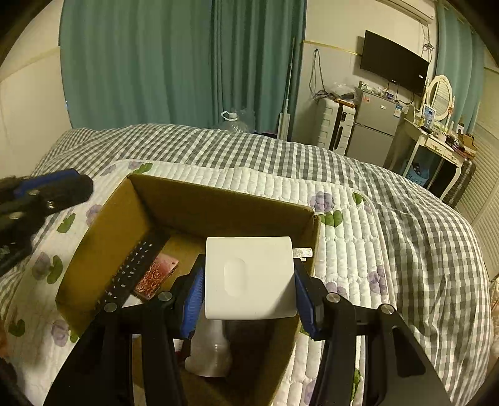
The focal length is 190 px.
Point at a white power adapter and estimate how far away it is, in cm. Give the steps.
Location: (249, 278)
Edges: (204, 279), (294, 278)
Size in the image = sqrt((294 - 204)^2 + (279 - 278)^2) = 90 px
Actual size ≈ 4.8 cm
Distance from the camera = focal length * actual size / size in the image = 190 * 4.8 / 90 = 10.1 cm
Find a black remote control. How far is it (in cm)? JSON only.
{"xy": [134, 265], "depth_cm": 21.6}
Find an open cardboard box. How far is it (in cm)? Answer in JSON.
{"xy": [225, 200], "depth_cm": 18.8}
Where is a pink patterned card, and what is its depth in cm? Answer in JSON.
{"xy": [156, 276], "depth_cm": 21.2}
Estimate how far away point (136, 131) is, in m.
0.452
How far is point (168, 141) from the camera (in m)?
0.420
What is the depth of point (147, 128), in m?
0.468
